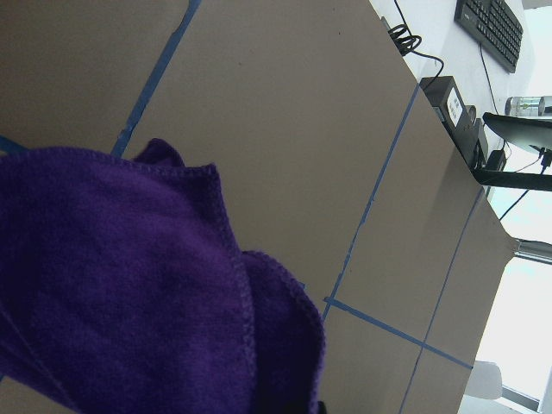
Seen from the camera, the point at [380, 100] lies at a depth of sixty-three centimetres.
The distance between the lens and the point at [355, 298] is sixty-eight centimetres.
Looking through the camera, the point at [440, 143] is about seventy-nine centimetres away.
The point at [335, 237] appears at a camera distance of sixty-one centimetres.
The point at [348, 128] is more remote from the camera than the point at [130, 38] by twenty-four centimetres.
